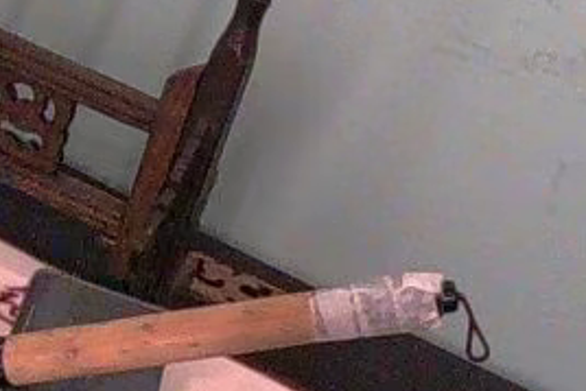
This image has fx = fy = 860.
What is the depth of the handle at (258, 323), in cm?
21.7
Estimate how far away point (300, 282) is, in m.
0.451
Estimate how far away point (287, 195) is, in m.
0.445
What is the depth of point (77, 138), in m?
0.448
